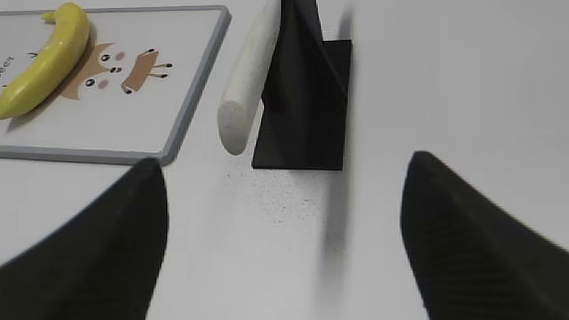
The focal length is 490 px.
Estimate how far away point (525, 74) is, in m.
0.439
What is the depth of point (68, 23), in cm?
56.3
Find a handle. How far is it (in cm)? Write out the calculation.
Pixel: (241, 98)
Opposite edges: (234, 67), (266, 76)
Size in the image = √((266 − 234)² + (76 − 67)²) = 33 px
Physical size ≈ 2.0 cm
Depth = focal length × physical size ÷ size in the image = 490 × 2.0 ÷ 33 = 29.7 cm
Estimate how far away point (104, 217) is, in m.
0.089
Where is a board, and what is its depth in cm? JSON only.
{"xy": [122, 110], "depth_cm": 49.5}
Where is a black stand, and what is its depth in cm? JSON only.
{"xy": [303, 127], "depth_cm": 40.1}
